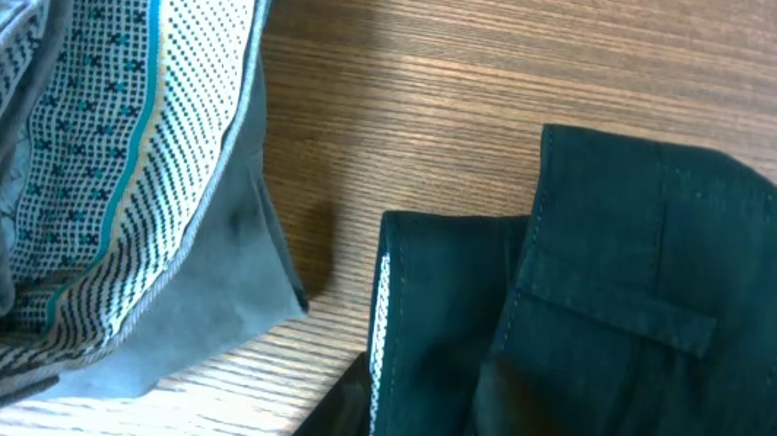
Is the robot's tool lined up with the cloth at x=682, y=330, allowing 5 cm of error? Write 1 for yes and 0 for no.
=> 0
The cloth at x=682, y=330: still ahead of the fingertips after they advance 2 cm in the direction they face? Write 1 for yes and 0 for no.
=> 1
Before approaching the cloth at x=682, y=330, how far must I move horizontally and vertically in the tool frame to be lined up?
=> 7.4 cm right, 2.2 cm down
